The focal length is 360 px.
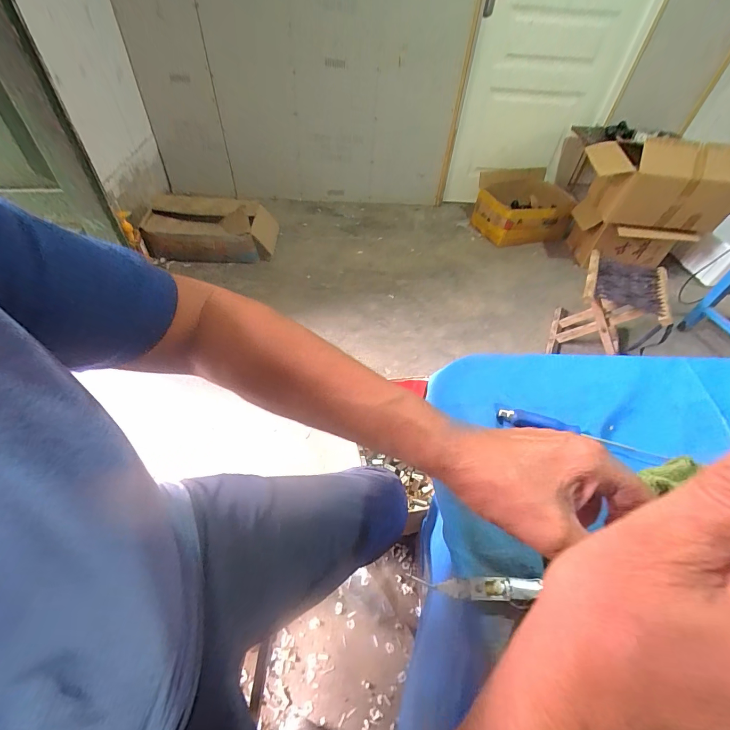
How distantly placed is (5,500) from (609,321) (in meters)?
1.55

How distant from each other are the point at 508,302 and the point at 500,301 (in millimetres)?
35

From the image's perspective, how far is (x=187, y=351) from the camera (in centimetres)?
28.3

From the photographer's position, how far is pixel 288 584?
444 mm

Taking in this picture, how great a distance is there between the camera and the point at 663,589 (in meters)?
0.11

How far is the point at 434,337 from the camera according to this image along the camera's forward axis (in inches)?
55.78

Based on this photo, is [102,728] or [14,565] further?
[102,728]

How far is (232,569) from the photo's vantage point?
0.41m

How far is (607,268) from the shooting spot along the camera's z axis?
4.428 ft

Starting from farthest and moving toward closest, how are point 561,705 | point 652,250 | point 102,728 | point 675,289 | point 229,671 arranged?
point 652,250
point 675,289
point 229,671
point 102,728
point 561,705

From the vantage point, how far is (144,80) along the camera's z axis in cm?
154.0

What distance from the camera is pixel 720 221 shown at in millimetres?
1587

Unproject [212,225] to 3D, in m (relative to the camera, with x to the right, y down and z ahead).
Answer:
(-0.709, -0.652, 1.673)

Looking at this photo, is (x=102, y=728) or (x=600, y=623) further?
(x=102, y=728)

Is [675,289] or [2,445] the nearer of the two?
[2,445]

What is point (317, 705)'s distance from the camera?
28.60 inches

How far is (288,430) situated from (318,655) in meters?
0.58

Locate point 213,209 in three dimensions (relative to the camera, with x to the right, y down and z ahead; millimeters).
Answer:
(-729, -750, 1732)

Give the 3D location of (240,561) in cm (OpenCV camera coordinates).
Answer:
(-14.6, 23.1, 42.2)

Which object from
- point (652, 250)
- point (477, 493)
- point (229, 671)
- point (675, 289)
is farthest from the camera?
point (652, 250)

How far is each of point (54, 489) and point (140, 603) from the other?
4.89 inches

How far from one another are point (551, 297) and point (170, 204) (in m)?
1.88

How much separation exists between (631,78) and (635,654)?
2769mm
